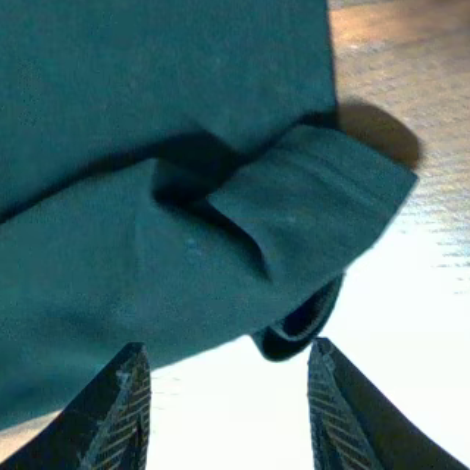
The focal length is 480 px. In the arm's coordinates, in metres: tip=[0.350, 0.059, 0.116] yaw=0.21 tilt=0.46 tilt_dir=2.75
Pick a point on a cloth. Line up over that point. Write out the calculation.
Cloth: pixel (63, 184)
Spot straight below the gripper: (330, 244)
Offset right in the image ≈ -0.150 m
Offset up in the image ≈ 0.016 m
Image right, in the arm's axes = (cos(yaw), sin(yaw)) = (cos(0.21), sin(0.21)) = (0.978, 0.208)
Image up, in the arm's axes = (-sin(yaw), cos(yaw)) = (-0.208, 0.978)
Move = offset right · image right + offset up · image up = -0.150 · (0.978, 0.208) + 0.016 · (-0.208, 0.978) = (-0.150, -0.016) m
Goal = tip + move = (0.350, 0.059) + (-0.150, -0.016) = (0.200, 0.043) m
Distance to move = √((-0.150)² + (-0.016)²) = 0.151 m
Lined up before the move (within 0.02 m)? 0.151 ≥ 0.02, so no
